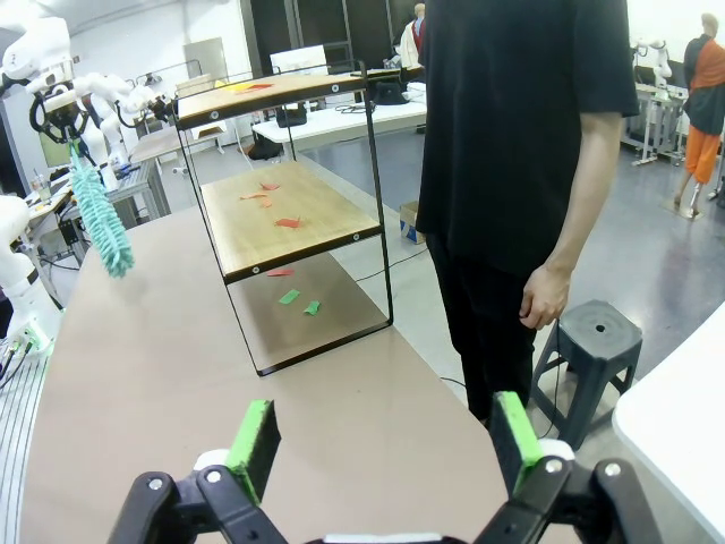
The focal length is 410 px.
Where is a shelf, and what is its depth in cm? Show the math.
Location: (283, 215)
Opposite edges: (213, 230), (337, 192)
Size in pixels = sqrt((337 - 213)**2 + (230 - 192)**2) = 130 px
True size ~ 19.8 cm
Distance from the camera = focal length * true size / size in pixels = 410 * 19.8 / 130 = 62.4 cm
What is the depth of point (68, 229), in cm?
195.2
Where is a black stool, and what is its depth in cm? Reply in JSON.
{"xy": [595, 340], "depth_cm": 104.1}
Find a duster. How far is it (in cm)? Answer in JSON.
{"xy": [100, 222], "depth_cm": 69.2}
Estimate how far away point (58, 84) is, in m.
0.651
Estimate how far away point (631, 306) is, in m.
1.777
